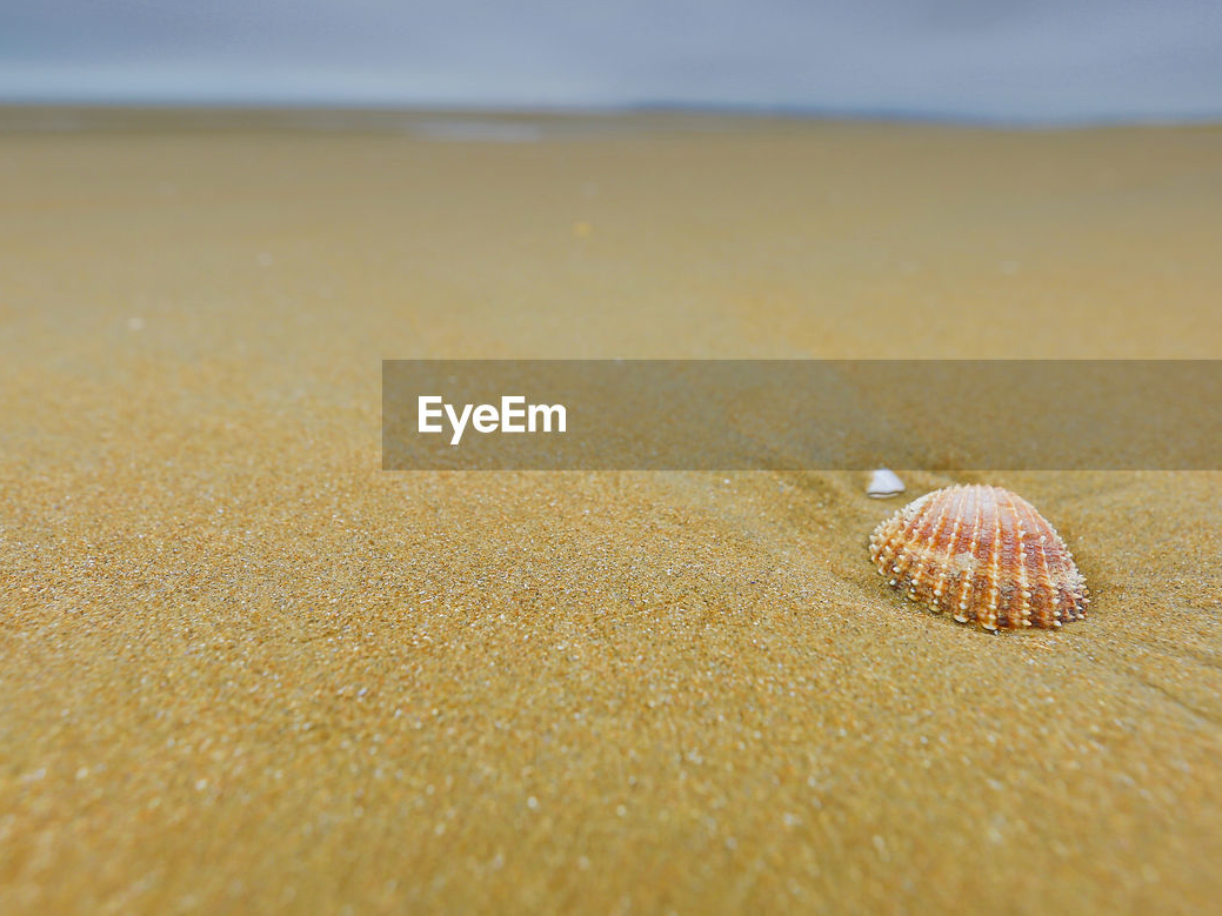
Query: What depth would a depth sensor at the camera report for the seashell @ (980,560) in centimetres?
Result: roughly 17.3 cm
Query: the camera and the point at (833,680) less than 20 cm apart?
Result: yes
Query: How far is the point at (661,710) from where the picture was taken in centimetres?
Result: roughly 14.4 cm
